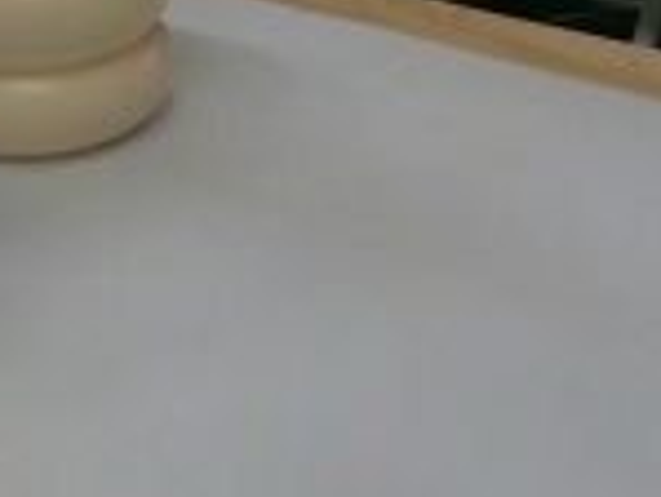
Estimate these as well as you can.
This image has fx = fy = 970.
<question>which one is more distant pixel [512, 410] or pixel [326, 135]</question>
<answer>pixel [326, 135]</answer>
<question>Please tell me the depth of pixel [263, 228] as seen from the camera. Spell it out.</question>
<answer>three hundred eleven millimetres</answer>
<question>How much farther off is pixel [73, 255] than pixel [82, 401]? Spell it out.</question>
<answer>fifty-two millimetres</answer>
